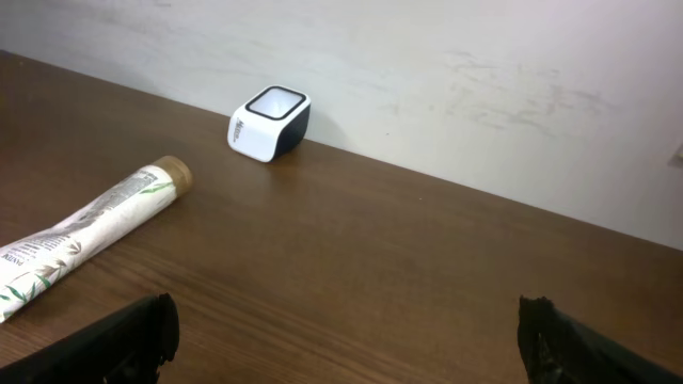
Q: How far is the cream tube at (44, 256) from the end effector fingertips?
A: 29.0 cm
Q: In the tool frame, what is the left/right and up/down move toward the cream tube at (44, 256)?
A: left 23.2 cm, down 8.8 cm
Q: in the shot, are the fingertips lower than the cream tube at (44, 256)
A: yes
